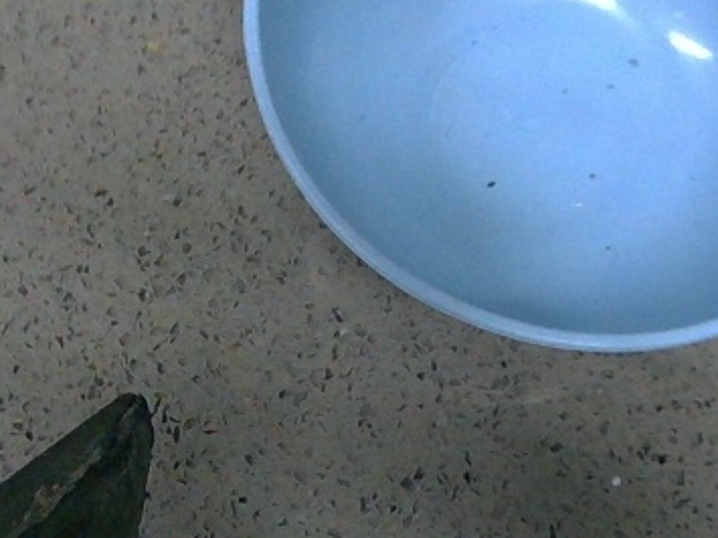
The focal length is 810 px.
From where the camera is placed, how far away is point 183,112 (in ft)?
0.691

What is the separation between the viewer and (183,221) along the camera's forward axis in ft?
0.665

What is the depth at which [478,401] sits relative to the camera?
0.631 ft

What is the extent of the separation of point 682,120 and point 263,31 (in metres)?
0.114

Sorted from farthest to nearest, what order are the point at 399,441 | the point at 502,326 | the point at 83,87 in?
the point at 83,87
the point at 399,441
the point at 502,326

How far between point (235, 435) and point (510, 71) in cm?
11.7

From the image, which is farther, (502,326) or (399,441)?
(399,441)

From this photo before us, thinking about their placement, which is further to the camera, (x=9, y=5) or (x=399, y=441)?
(x=9, y=5)

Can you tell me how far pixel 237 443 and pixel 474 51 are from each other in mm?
117

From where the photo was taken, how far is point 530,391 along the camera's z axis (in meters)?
0.193

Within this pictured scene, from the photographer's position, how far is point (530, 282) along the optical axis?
0.194 metres

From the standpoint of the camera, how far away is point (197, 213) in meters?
0.203

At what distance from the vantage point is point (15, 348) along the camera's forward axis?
19.4cm

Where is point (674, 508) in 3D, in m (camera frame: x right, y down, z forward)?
(0.075, 0.057, 0.186)

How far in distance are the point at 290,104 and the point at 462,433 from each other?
86 millimetres

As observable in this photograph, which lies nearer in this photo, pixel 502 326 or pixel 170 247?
pixel 502 326

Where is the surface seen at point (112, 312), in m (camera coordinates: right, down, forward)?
(-0.059, 0.010, 0.196)

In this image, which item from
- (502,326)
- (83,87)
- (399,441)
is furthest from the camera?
(83,87)

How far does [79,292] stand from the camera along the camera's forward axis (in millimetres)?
197

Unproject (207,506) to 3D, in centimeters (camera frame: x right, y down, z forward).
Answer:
(-3.4, 5.4, 18.5)

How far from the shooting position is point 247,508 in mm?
184

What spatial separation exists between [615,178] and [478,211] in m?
0.038

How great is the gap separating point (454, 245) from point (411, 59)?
0.164 feet
